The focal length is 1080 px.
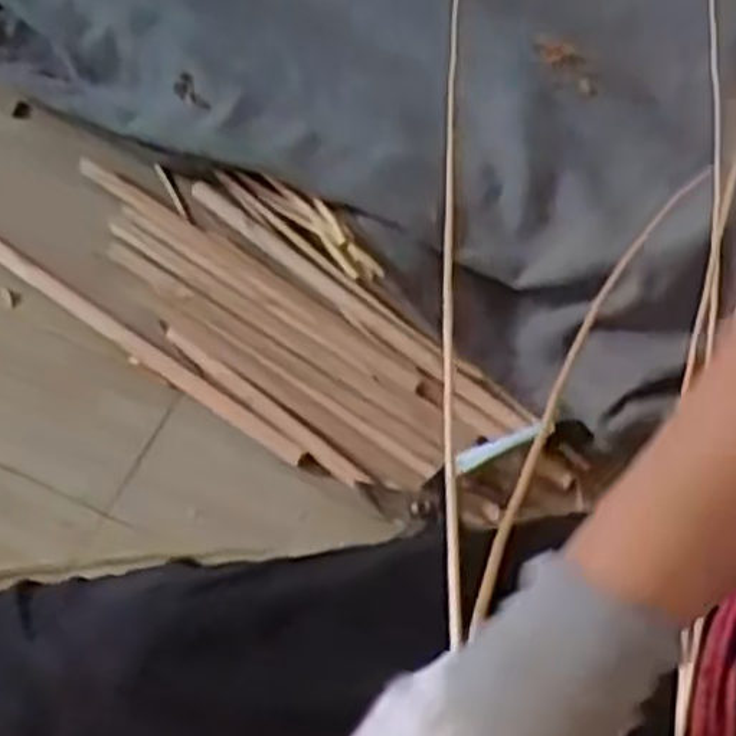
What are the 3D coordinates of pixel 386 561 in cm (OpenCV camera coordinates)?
(0.8, 8.3, 46.1)

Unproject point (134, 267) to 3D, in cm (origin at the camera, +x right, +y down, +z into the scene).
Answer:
(-19.4, -8.4, 90.5)

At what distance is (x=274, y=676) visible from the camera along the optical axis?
0.433 m

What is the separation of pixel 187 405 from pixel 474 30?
14.69 inches

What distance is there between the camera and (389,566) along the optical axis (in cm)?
45.9

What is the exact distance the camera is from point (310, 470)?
32.50 inches

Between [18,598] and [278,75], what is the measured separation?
523 mm

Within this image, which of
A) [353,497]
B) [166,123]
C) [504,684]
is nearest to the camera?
[504,684]

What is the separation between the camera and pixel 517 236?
0.837m

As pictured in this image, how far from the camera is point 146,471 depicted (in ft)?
2.739

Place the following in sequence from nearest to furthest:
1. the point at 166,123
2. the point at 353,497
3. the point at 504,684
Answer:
the point at 504,684
the point at 353,497
the point at 166,123

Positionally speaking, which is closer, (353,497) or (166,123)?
(353,497)

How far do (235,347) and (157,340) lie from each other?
6.5 cm

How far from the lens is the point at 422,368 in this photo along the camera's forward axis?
2.818 ft

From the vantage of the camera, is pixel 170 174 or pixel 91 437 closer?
pixel 91 437

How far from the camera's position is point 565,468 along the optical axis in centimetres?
81.2

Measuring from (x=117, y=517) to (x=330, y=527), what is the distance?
16.1 cm

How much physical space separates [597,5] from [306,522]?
468 mm

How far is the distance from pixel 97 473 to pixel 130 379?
8.2 cm

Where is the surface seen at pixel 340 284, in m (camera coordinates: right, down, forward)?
(-0.022, -0.069, 0.893)

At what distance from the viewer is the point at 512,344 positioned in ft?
2.823

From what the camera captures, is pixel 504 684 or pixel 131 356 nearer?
pixel 504 684

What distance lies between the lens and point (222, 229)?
0.923 metres
